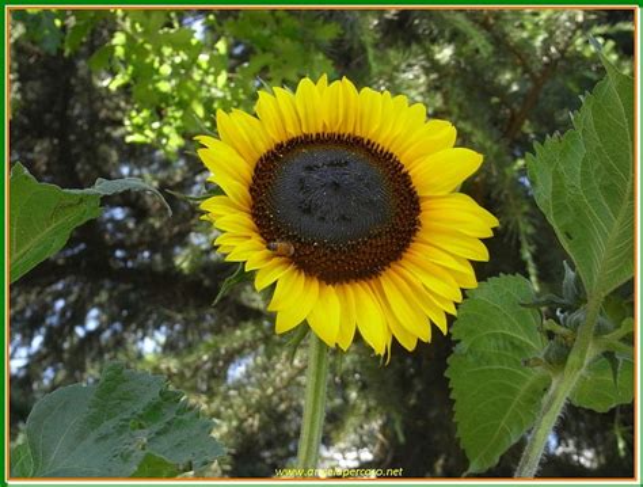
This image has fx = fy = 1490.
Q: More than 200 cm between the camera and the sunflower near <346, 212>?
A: no
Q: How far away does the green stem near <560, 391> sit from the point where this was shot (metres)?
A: Approximately 0.735 m.
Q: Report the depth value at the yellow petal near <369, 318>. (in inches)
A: The yellow petal near <369, 318> sits about 29.1 in away.
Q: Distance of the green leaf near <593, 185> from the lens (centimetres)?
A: Close to 75.7 cm.
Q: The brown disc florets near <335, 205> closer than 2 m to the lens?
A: yes
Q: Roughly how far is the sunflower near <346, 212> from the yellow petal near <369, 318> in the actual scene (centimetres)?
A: Around 5.8 cm.
